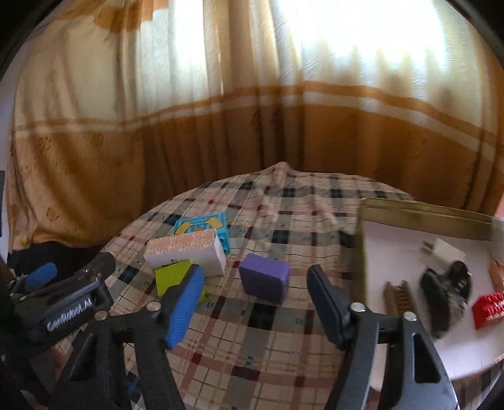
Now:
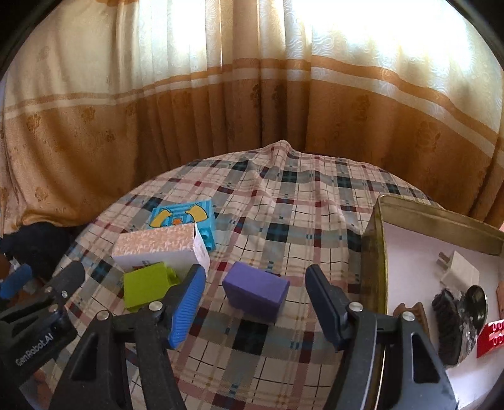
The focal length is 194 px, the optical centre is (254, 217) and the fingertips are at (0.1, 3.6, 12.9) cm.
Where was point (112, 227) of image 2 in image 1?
[137, 239]
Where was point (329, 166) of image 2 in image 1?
[322, 181]
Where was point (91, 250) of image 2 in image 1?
[118, 258]
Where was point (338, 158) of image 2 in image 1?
[331, 173]
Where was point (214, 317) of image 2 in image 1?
[231, 303]
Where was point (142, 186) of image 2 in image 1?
[161, 205]
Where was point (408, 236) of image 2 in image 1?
[392, 231]
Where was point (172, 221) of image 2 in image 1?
[194, 229]
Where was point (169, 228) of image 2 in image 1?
[193, 233]
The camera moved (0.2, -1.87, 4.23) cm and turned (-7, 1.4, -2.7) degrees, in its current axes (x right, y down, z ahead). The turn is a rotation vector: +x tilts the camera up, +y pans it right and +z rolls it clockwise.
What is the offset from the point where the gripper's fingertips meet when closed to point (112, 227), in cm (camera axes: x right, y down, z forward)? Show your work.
Match in image 1: (137, 239)
Lens distortion: too large to triangulate
Depth by eye: about 19.3 cm
Right of the camera: about -17.5 cm
Down from the camera: about 1.2 cm
Offset = (right, down, depth) - fingertips = (-17.5, 1.2, 19.3) - (0.1, 3.6, 12.9) = (-17.6, -2.4, 6.4) cm
If I closed now, would that point be between the fingertips? no
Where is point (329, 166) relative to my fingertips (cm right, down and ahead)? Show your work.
Match in image 1: (322, 181)
Lens distortion: small
With the camera's turn undone = (322, 181) rotated by (7, -1.4, 2.7) degrees = (321, 159)
Disparity in x = 321 - 329 = -8 px, too small to triangulate
Depth by eye: about 27.7 cm
Right of the camera: about 11.5 cm
Down from the camera: about -8.0 cm
Offset = (right, down, depth) - fingertips = (11.5, -8.0, 27.7) - (0.1, 3.6, 12.9) = (11.4, -11.6, 14.8) cm
If I closed now, would that point be between the fingertips? no
